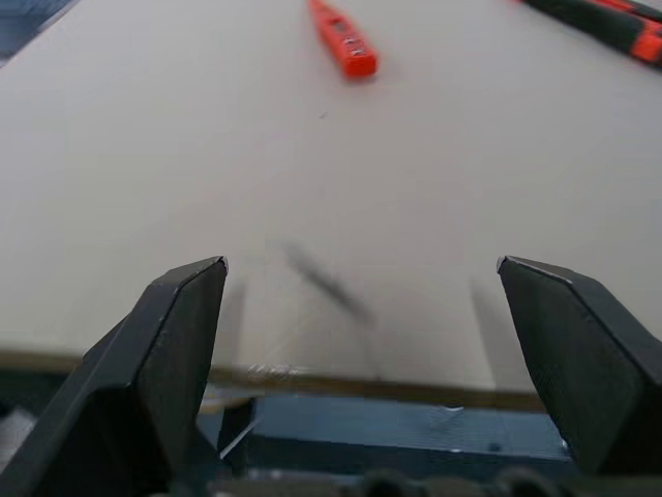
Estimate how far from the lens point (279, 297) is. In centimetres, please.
12.0 cm or so.
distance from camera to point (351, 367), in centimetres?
About 11.0 cm.
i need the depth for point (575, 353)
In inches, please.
That's 2.8 in.
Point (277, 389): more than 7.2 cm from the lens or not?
yes
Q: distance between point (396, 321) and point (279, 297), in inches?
Roughly 1.3 in in a straight line.
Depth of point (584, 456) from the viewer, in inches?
I'd estimate 2.7 in.
